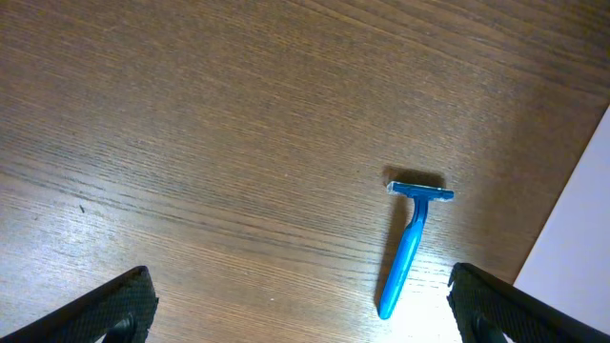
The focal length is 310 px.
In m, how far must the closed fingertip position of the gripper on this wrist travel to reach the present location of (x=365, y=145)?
0.128

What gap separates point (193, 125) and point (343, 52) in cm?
10.6

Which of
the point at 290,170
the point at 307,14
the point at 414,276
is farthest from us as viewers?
the point at 414,276

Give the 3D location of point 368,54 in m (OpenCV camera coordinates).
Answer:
(0.038, -0.071, 0.187)

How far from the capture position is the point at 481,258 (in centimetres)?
23.1

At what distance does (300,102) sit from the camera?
0.646 feet

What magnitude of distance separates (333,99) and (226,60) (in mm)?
70

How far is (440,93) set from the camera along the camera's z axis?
19.3cm

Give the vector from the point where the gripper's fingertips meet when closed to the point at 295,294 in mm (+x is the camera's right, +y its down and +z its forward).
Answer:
(-7, 63, 150)

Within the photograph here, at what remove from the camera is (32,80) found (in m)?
0.196

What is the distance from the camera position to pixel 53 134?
207 mm

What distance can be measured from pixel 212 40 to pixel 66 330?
0.168 metres

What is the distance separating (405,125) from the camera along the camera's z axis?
20.0 cm

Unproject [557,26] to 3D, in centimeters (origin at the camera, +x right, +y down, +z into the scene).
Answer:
(14.7, -8.6, 18.0)

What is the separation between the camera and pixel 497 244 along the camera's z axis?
0.744 feet

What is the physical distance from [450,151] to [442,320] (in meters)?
0.143

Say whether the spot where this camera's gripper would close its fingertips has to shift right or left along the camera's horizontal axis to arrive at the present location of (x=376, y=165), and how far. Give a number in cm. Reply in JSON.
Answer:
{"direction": "right", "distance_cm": 4.8}

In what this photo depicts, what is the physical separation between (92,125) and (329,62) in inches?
6.34

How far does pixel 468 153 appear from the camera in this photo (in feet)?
0.674

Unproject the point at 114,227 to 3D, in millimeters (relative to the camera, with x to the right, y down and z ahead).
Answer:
(-143, 41, 229)

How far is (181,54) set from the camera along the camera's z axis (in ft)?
0.621

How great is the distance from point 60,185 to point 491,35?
0.990 feet

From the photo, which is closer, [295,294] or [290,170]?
[290,170]

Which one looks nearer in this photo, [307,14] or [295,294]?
[307,14]

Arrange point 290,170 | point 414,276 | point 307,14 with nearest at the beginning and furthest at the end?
point 307,14 → point 290,170 → point 414,276

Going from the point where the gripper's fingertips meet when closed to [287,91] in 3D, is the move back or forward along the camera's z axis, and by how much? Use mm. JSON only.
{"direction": "forward", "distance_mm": 100}

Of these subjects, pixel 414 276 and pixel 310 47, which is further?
pixel 414 276
